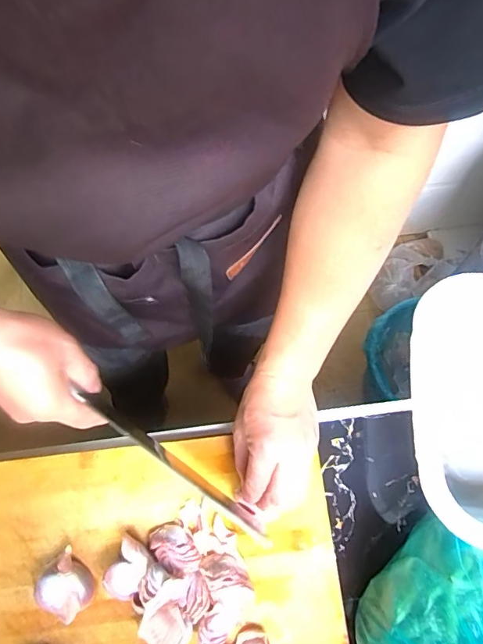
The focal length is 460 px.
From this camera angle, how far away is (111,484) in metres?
0.47

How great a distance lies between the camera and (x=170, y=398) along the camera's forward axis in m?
1.21

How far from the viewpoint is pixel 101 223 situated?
25.7 centimetres

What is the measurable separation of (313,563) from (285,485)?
0.09 m

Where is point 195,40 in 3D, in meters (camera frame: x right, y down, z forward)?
(-0.017, -0.106, 0.175)

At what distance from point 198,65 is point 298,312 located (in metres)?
0.24

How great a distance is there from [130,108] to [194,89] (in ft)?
0.11

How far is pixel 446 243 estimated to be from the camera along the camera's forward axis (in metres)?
1.24

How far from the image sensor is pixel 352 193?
13.07 inches

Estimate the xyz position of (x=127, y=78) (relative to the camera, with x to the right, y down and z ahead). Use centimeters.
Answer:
(-4.8, -10.1, 19.3)

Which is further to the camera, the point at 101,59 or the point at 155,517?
the point at 155,517

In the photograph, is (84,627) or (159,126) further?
(84,627)

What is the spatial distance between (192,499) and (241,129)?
1.175 ft

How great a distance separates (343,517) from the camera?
468 mm

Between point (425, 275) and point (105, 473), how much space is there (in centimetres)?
97.2

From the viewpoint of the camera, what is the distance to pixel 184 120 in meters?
0.22

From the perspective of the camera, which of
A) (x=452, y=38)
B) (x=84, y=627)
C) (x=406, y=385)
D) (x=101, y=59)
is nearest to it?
(x=101, y=59)

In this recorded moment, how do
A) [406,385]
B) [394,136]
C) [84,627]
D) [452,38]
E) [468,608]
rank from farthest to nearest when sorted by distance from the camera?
[406,385] > [84,627] > [468,608] > [394,136] > [452,38]

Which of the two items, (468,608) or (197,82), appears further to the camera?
(468,608)

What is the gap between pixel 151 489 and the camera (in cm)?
46.8

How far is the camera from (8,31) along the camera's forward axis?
0.17 m

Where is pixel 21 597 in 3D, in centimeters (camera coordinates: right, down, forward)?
(-20.6, 25.8, 43.1)

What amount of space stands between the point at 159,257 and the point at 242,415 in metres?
0.16
